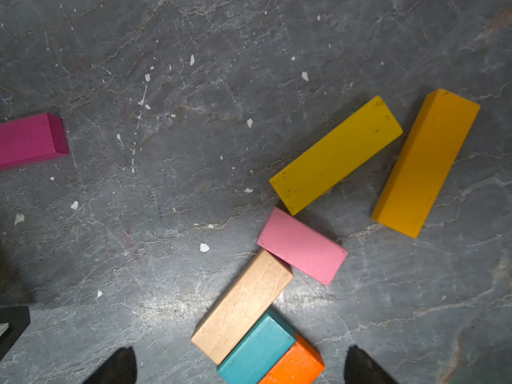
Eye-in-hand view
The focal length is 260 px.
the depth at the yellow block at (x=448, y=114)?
The yellow block at (x=448, y=114) sits 175 mm from the camera.
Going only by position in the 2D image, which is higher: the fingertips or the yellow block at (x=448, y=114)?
In the 2D image, the yellow block at (x=448, y=114) appears higher than the fingertips.
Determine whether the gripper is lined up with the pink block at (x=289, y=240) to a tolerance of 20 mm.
no
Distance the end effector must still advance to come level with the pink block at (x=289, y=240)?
Projected onto the approach axis, the distance from the fingertips to the pink block at (x=289, y=240) comes to 100 mm.
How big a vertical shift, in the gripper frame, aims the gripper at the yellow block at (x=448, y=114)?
For the arm to point straight at the yellow block at (x=448, y=114), its up/down shift in the gripper's own frame is 64 mm up.
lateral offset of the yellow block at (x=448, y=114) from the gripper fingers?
Seen from the wrist camera, the yellow block at (x=448, y=114) is offset from the fingertips by 134 mm to the right.
